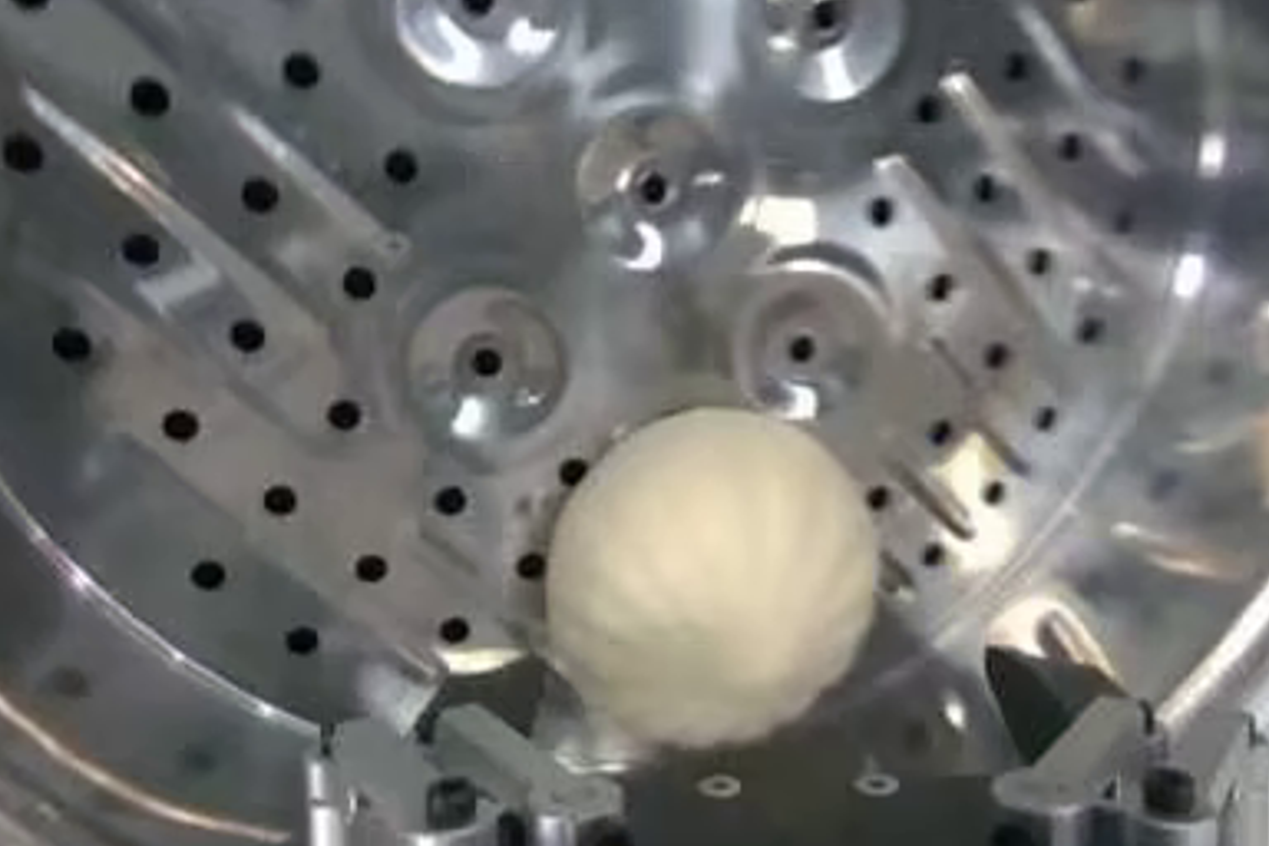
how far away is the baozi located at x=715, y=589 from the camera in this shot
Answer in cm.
Maybe 22.1 centimeters.
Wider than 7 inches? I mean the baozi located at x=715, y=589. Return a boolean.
False
